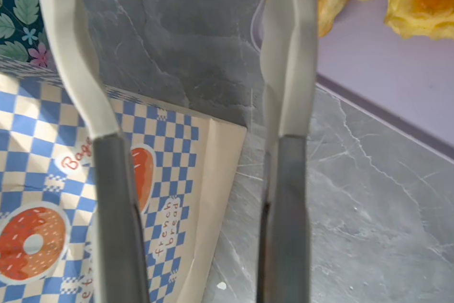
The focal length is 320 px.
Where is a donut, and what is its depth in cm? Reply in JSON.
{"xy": [29, 246], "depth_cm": 20.9}
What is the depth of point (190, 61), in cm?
44.4
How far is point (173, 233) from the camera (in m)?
0.301
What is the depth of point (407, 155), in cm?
29.5
